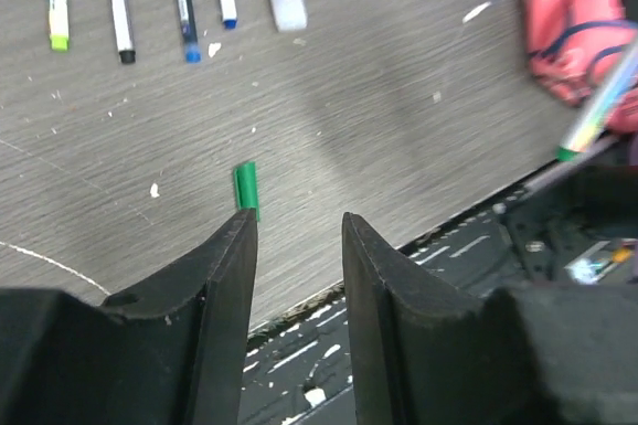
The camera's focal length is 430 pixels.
Does the end effector have to travel left to line up with the green cap at pixel (245, 172)? (Y/N) -> Y
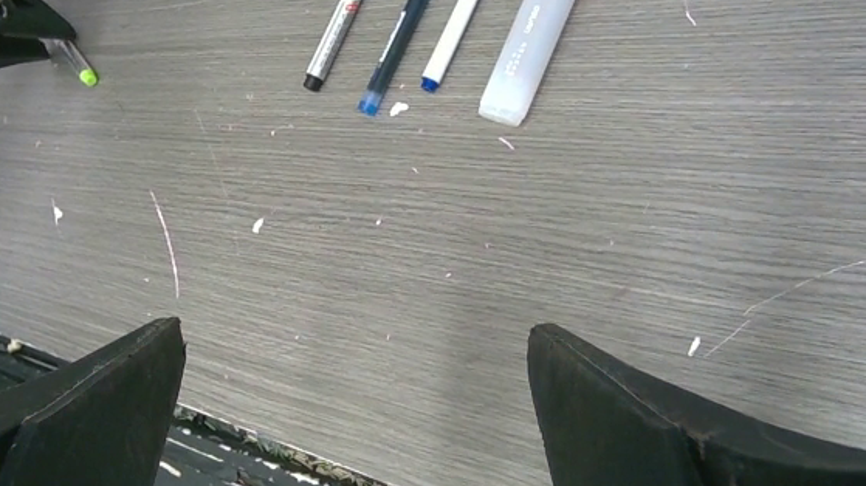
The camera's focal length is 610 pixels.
Does the end effector have to travel left to line up with the white pen at pixel (437, 68)? (Y/N) -> N
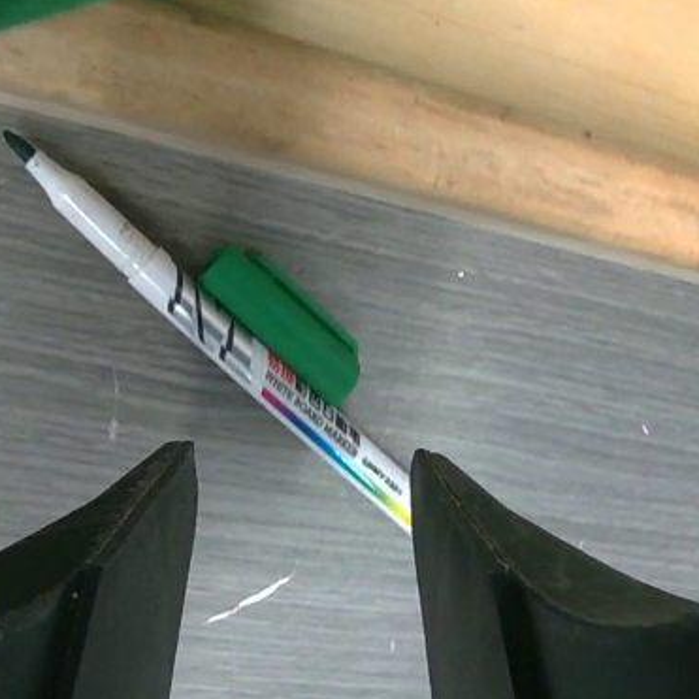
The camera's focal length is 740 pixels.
Does the end effector have to travel left to line up with the green cap at pixel (245, 281)? (Y/N) -> Y
